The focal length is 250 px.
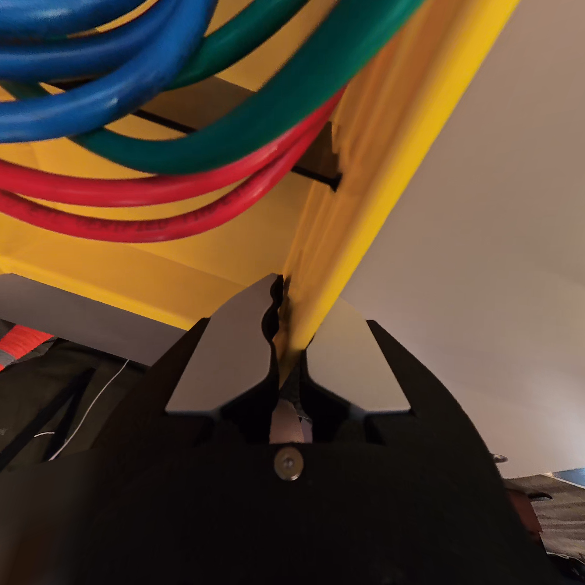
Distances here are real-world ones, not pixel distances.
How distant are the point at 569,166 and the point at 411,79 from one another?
0.132 metres

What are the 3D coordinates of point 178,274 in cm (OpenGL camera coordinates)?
(-8.9, 1.4, -19.1)

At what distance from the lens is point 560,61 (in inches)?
3.80

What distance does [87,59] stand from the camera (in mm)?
52

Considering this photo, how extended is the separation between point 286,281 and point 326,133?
73 millimetres

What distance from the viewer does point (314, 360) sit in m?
0.078

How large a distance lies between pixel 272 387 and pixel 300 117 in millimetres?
66

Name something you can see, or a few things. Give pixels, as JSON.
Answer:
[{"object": "blue cord", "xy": [95, 63]}, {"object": "green cord", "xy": [253, 126]}, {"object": "red cord", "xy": [126, 202]}]

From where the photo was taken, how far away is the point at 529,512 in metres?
2.311

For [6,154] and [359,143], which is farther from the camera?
[6,154]

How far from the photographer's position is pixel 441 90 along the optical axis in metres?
0.041

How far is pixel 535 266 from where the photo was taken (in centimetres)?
15.3

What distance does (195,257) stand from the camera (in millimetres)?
191

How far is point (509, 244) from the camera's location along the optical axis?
0.482 ft

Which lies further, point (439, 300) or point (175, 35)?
point (439, 300)

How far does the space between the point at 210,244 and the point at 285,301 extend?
0.297 feet

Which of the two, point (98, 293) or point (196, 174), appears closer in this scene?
point (196, 174)

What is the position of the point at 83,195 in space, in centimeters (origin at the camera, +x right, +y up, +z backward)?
(-5.2, 2.4, -6.2)
